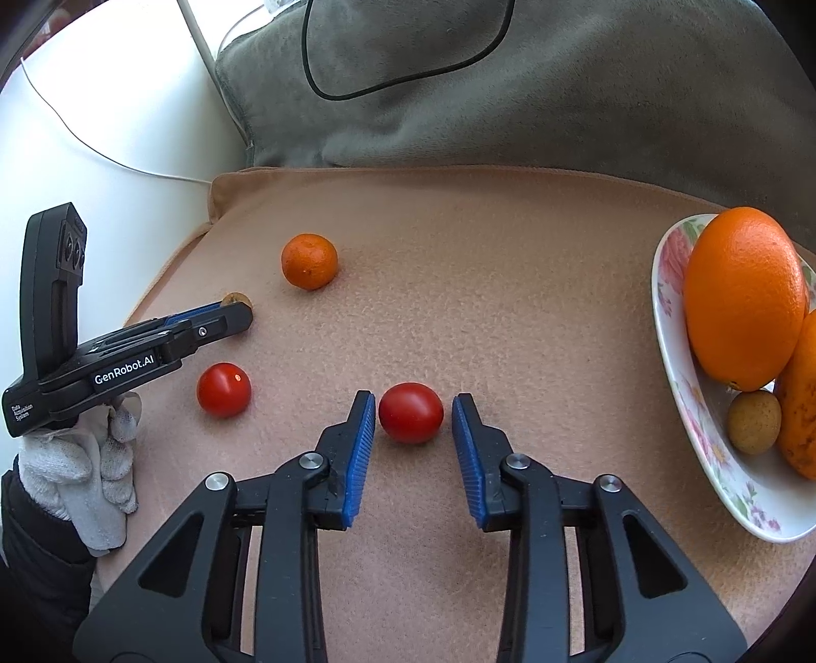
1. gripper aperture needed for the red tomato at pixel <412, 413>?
Approximately 0.024 metres.
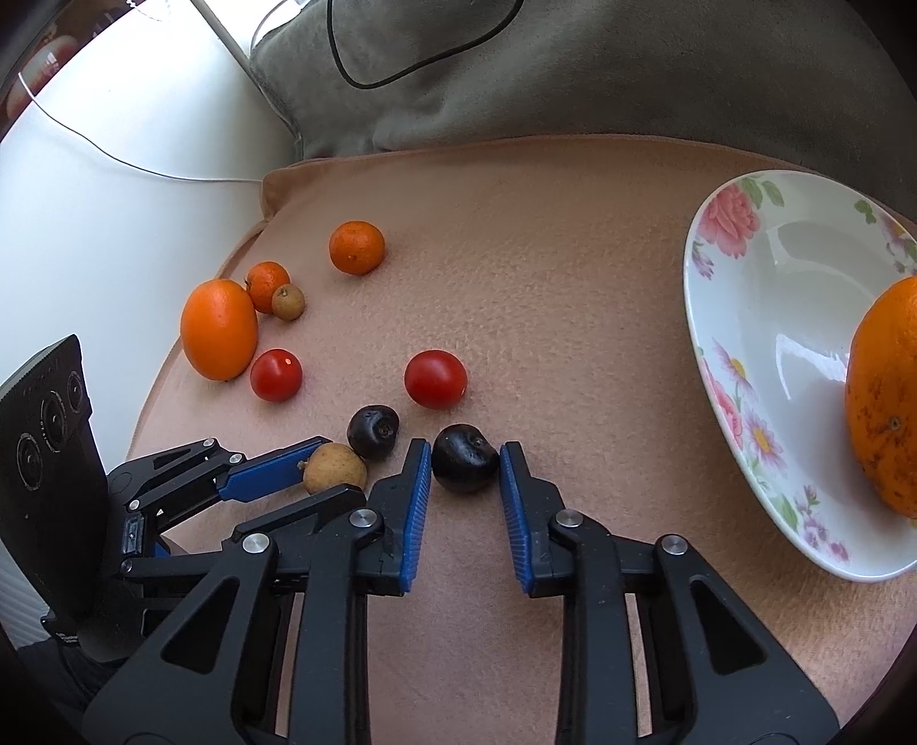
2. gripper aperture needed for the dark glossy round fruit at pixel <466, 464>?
Approximately 0.023 metres.
